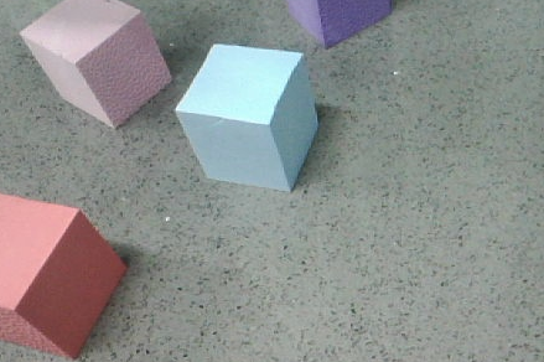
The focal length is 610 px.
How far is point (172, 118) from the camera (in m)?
0.440
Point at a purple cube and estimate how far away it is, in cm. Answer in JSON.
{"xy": [336, 3], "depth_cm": 43.7}
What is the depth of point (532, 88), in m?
0.414
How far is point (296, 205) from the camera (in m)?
0.384
